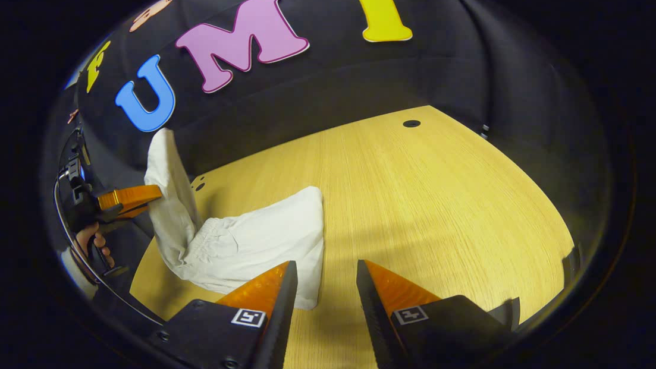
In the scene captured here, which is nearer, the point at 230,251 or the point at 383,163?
the point at 230,251

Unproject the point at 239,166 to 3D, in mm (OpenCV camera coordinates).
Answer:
(-364, -83, 724)

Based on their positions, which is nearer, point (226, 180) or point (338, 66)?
point (338, 66)

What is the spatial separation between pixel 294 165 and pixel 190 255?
1.329 feet

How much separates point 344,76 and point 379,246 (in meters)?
0.550

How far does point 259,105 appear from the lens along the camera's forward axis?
1.878ft

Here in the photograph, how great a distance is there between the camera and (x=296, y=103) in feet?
1.912

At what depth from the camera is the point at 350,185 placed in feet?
1.322

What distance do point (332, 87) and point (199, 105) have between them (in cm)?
48.3

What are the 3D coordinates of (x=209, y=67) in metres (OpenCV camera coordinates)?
(-0.376, -0.426, 0.411)

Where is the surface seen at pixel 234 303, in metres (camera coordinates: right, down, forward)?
(-0.051, 0.075, 0.076)

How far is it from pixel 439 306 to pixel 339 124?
690 mm

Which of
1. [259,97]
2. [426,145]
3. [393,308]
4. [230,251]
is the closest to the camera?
[393,308]

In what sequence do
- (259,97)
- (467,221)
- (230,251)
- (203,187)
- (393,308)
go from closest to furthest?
(393,308) → (467,221) → (230,251) → (259,97) → (203,187)

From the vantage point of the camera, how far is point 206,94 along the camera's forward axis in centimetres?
49.4

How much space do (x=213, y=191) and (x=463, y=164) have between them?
2.596ft

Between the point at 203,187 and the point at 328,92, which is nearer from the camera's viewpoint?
the point at 328,92

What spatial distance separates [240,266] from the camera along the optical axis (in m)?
0.277

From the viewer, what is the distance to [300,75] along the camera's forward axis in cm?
49.7

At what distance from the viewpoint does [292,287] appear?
11.2 cm

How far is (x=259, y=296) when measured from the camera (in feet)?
0.294

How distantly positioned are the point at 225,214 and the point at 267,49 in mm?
560

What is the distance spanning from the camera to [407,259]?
22.7cm
